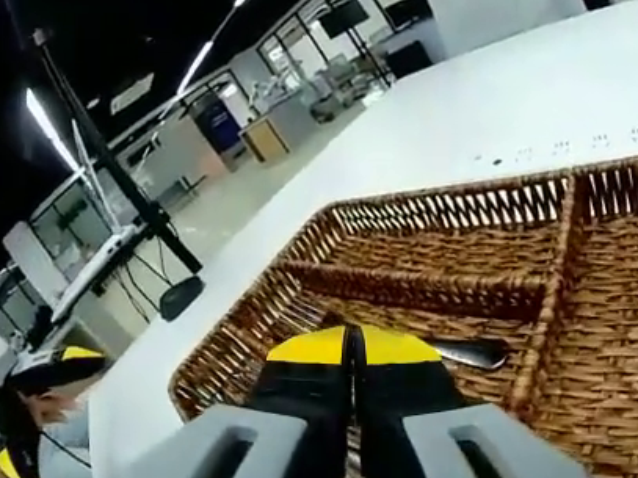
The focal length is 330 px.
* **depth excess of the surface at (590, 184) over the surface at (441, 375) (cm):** 7.3
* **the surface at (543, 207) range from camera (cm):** 19.1
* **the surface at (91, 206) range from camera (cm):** 482.1
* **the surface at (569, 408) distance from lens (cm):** 10.9
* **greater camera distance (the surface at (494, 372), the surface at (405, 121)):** surface at (405, 121)
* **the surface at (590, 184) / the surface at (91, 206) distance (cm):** 626.3
